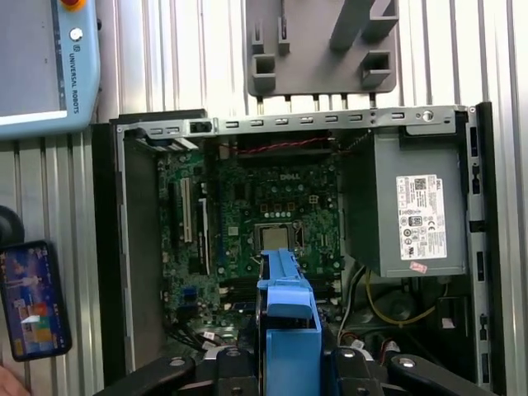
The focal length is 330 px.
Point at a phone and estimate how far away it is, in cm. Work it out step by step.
Position in the image: (32, 298)
Edges: (22, 243), (44, 358)
Apparent span = sqrt((44 - 22)^2 + (358 - 243)^2) = 117 px
Real span: about 16.5 cm
Depth = focal length * real span / apparent span = 330 * 16.5 / 117 = 46.5 cm
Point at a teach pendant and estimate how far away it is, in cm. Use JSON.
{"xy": [41, 58], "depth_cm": 44.1}
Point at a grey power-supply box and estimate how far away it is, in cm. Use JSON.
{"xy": [412, 207], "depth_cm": 30.1}
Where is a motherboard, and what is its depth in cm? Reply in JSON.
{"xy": [264, 214], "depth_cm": 44.2}
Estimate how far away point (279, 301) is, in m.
0.13
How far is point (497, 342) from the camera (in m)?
0.29
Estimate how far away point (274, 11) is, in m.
0.45
